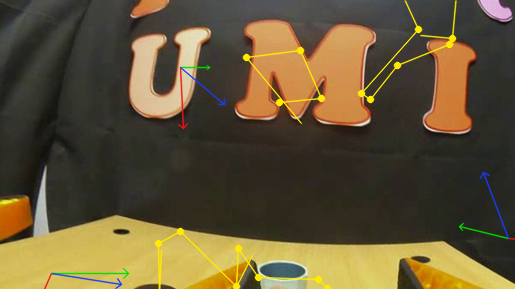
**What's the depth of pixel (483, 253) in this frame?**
0.555 m

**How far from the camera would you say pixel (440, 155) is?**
0.594 m

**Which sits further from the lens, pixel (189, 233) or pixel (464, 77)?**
pixel (189, 233)

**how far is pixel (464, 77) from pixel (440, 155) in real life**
0.259 m

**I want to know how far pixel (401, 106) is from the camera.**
0.612 m

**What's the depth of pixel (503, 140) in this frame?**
0.538 m

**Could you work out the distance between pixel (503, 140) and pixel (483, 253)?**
0.412 m

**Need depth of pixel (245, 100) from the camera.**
0.702 m

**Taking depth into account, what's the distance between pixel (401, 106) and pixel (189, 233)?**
0.705 m

